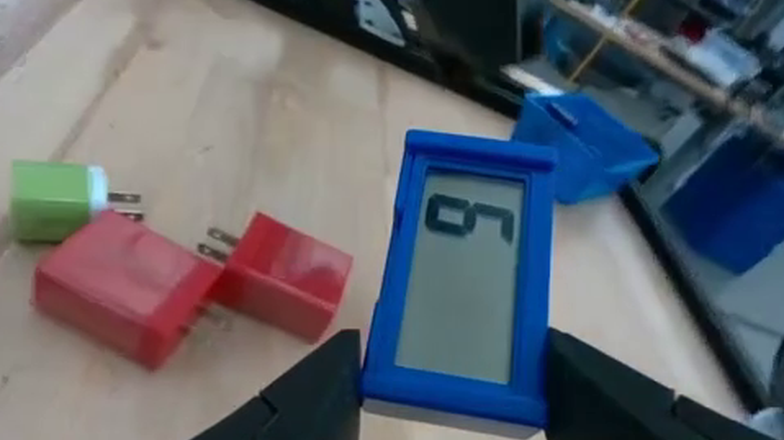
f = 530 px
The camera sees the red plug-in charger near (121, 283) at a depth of 20.5 cm.
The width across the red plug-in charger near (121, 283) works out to 5.8 cm.
